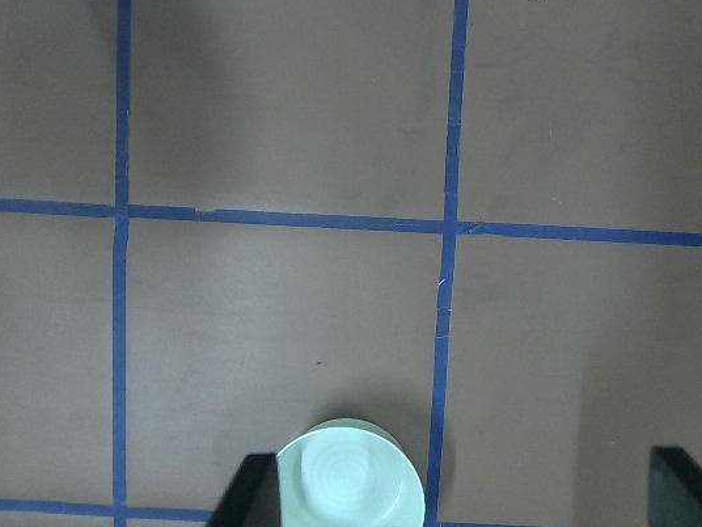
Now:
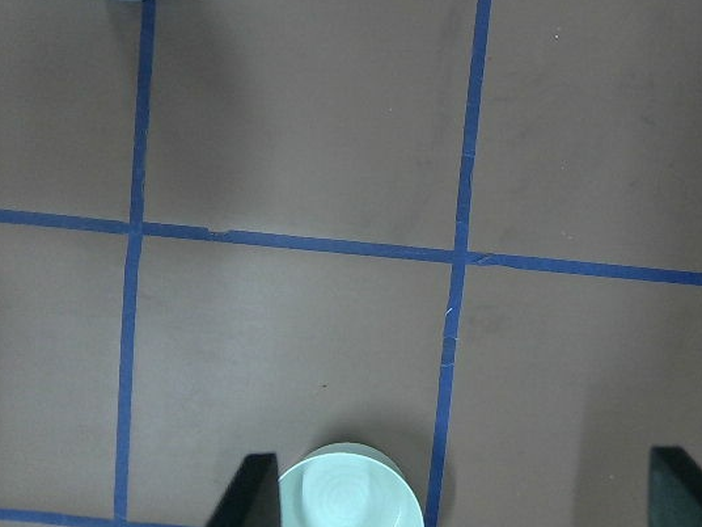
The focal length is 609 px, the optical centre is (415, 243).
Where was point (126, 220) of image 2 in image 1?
[112, 204]
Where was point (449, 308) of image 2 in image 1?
[442, 279]
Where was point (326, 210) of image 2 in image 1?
[313, 185]
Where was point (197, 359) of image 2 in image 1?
[190, 341]
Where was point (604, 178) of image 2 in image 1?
[592, 141]
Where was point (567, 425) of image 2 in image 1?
[565, 392]
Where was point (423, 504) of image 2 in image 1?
[424, 478]
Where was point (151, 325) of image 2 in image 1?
[142, 309]
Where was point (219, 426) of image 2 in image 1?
[215, 408]
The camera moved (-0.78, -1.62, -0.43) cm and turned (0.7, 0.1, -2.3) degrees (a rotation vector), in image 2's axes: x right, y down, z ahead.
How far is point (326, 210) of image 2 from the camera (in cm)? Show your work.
In image 1: (313, 185)
Lens distortion: small
Corrected for the turn = (313, 185) rotated by (-0.7, -0.1, 2.3) degrees = (314, 188)
Shift in y = 188 - 210 = -22 px
Pixels from centre = 188 - 243 = -55 px
Depth = (focal length × move down - pixels from centre × move ahead) / shift = (609 × (-1.62) - (-55) × (-0.43)) / (-22) = (-986.58 - 23.65) / (-22) = -1010.23 / (-22) = 45.9 cm
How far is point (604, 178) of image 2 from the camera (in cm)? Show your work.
In image 1: (592, 141)
Lens distortion: small
Corrected for the turn = (592, 141) rotated by (-0.7, -0.1, 2.3) degrees = (594, 156)
Shift in y = 156 - 178 = -22 px
Pixels from centre = 156 - 243 = -87 px
Depth = (focal length × move down - pixels from centre × move ahead) / shift = (609 × (-1.62) - (-87) × (-0.43)) / (-22) = (-986.58 - 37.41) / (-22) = -1023.99 / (-22) = 46.5 cm
